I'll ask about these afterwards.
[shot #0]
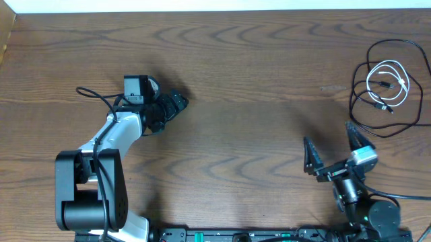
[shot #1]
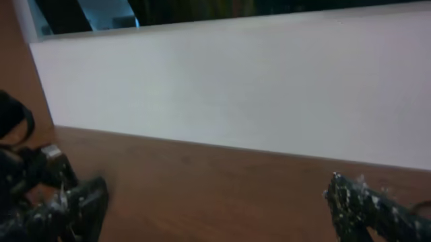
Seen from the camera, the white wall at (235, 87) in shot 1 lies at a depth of 62.6 centimeters.
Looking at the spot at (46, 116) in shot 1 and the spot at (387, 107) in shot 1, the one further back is the spot at (46, 116) in shot 1.
